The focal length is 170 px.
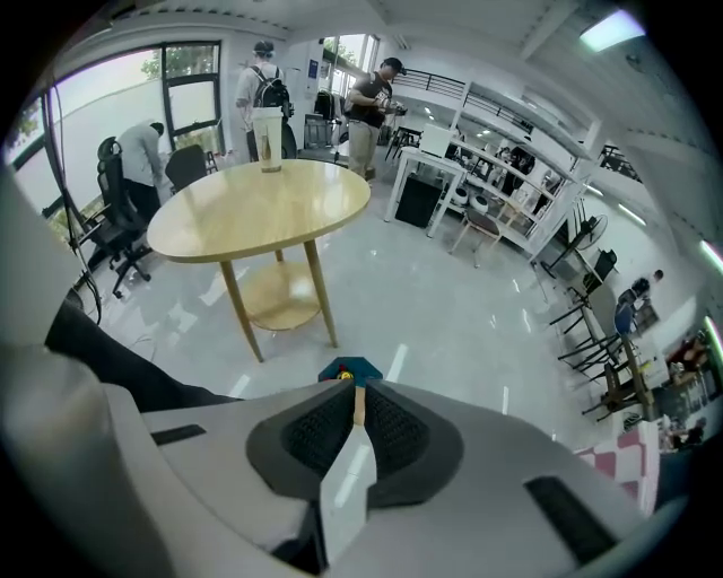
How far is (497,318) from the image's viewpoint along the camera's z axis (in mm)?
1185

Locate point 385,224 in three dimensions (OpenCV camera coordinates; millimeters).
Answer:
(273, -751, 1751)

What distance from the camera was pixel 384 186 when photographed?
2.556 metres

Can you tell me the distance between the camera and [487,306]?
49.28 inches

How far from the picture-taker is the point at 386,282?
1.220 metres

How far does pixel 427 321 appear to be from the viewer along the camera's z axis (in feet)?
3.508

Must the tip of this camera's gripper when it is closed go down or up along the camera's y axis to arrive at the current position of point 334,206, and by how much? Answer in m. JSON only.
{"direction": "up", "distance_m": 0.233}

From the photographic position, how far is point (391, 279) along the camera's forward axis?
125.0cm

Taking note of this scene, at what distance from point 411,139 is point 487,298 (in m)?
3.903

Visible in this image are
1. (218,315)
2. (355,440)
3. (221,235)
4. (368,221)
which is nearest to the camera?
(221,235)

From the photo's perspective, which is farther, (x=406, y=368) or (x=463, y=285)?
(x=463, y=285)

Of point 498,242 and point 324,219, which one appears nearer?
point 324,219

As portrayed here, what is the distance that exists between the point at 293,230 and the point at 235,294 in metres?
0.400

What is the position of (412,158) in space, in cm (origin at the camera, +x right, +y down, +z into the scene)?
(46.0, -118.7, 123.1)

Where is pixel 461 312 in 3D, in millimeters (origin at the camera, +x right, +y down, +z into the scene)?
(757, 140, 1164)

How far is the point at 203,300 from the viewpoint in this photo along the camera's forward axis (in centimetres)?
88.5

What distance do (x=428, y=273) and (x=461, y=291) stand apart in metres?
0.317

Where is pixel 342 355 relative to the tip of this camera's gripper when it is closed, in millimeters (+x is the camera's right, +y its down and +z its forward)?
(-85, 269, 751)

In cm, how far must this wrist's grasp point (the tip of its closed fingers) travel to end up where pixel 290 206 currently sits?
33.1

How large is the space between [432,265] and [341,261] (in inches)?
31.28

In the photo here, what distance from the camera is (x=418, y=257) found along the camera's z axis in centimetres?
147.2

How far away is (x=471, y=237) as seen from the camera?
1.967 metres

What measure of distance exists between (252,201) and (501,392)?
150.2 cm

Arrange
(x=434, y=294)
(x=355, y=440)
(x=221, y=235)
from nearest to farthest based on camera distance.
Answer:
(x=221, y=235)
(x=355, y=440)
(x=434, y=294)

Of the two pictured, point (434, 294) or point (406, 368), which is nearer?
point (406, 368)

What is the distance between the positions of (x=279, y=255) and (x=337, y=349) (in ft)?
1.915

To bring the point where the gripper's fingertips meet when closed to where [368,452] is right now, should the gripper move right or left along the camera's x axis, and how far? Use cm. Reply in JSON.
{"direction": "right", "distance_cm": 4.5}
